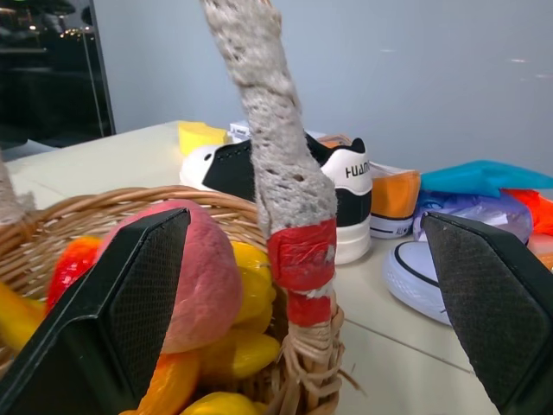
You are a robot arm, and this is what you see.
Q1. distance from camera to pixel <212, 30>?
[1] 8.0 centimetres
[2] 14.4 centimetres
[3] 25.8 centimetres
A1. 1

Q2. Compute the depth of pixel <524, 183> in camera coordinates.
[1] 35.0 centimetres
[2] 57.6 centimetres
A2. 1

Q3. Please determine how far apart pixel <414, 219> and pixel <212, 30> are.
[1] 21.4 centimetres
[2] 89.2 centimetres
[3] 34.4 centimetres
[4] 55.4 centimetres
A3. 3

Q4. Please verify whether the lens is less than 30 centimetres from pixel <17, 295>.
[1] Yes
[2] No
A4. 1

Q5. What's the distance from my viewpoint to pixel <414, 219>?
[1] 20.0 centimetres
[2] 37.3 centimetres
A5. 2

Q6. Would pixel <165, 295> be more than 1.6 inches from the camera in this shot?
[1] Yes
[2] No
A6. 1

